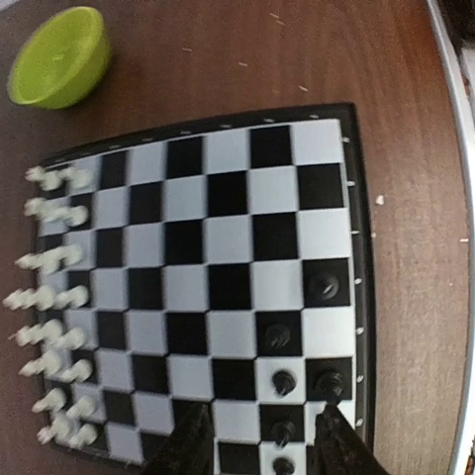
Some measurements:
Question: What distance along the pointing axis separates the jaws from the green bowl at 60,63, in metres? A rough figure will do. Digits only.
Answer: 0.27

Question: can u tell if the green bowl at 60,63 is left or right of gripper
Answer: left

Question: In the eye-in-hand camera, how far vertically is the green bowl at 60,63 from the gripper's approach line, in metres? A rough figure will do.
Answer: 0.15 up

